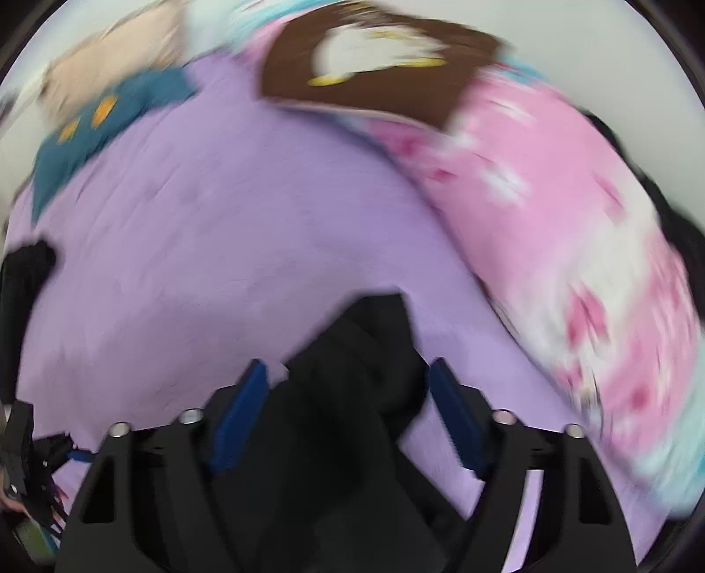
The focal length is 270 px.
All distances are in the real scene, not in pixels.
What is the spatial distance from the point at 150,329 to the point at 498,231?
1.212ft

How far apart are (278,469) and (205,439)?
0.166 metres

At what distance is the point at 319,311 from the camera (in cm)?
25.3

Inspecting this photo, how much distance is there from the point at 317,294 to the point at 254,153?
0.757ft

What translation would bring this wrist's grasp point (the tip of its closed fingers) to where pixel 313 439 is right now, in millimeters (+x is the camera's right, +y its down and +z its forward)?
(-31, 78, 65)

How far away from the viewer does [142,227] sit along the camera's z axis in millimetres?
291

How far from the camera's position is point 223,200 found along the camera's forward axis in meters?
0.298

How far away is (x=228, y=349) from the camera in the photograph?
0.236 m

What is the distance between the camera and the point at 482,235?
9.05 inches

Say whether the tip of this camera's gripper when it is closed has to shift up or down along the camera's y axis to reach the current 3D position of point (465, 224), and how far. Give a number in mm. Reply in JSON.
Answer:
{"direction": "up", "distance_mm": 107}

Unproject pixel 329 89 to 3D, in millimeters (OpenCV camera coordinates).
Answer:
(-25, -234, 240)

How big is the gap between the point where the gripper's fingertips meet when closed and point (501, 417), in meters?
0.076

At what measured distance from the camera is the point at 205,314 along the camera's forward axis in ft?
0.804

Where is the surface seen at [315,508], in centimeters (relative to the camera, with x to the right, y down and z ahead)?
(-2.9, 17.1, 16.8)

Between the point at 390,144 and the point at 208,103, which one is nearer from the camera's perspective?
the point at 390,144

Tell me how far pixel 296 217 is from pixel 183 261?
14.2 centimetres

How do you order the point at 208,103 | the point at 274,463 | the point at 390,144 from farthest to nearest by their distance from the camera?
the point at 208,103 > the point at 390,144 > the point at 274,463

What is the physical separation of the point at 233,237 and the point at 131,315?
162mm

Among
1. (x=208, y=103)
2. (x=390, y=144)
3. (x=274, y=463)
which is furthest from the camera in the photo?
(x=208, y=103)

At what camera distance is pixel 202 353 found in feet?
0.763

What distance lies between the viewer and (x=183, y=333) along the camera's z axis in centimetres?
23.7

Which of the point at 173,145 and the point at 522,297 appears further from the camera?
the point at 173,145

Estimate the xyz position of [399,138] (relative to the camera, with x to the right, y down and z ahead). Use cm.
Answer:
(5.0, -16.7, 24.8)

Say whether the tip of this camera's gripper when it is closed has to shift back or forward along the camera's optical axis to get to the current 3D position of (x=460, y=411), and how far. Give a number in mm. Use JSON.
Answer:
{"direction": "back", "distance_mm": 51}

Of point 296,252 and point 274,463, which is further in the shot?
point 296,252

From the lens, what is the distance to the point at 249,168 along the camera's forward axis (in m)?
0.314

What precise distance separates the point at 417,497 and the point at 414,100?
1.200 ft
